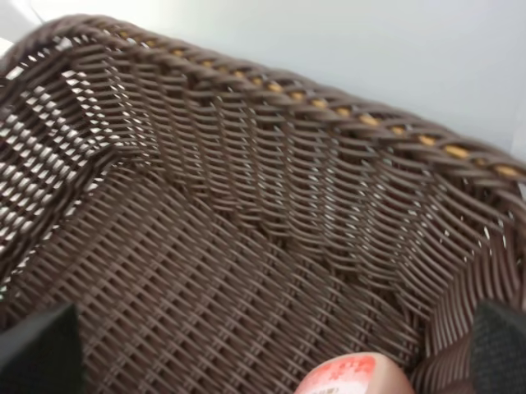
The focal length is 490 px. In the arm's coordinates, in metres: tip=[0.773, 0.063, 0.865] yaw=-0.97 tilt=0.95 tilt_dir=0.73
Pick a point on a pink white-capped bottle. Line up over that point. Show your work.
Pink white-capped bottle: at (353, 378)
Going straight down, the gripper lands: below the image
Error right in the image: about 0.016 m
Error up in the image: about 0.006 m
Image right, in the arm's axes = (cos(yaw), sin(yaw)) = (cos(-0.97), sin(-0.97)) = (0.565, -0.825)
Image up, in the arm's axes = (-sin(yaw), cos(yaw)) = (0.825, 0.565)
Move = error right * image right + error up * image up = 0.016 * (0.565, -0.825) + 0.006 * (0.825, 0.565) = (0.014, -0.010) m
Target = tip + move = (0.773, 0.063) + (0.014, -0.010) = (0.787, 0.053) m
Distance to move = sqrt(0.014^2 + (-0.010)^2) = 0.017 m
Lined up to begin with (within 0.02 m)? 0.017 < 0.02, so yes
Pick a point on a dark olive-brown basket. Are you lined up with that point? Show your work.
Dark olive-brown basket: at (247, 206)
Going straight down, the gripper lands: below the image
Error right in the image: about -0.034 m
Error up in the image: about 0.108 m
Image right, in the arm's axes = (cos(yaw), sin(yaw)) = (cos(-0.97), sin(-0.97)) = (0.565, -0.825)
Image up, in the arm's axes = (-sin(yaw), cos(yaw)) = (0.825, 0.565)
Move = error right * image right + error up * image up = -0.034 * (0.565, -0.825) + 0.108 * (0.825, 0.565) = (0.070, 0.089) m
Target = tip + move = (0.773, 0.063) + (0.070, 0.089) = (0.843, 0.152) m
Distance to move = sqrt(0.070^2 + 0.089^2) = 0.113 m
Lined up (within 0.02 m)? 0.113 >= 0.02, so no
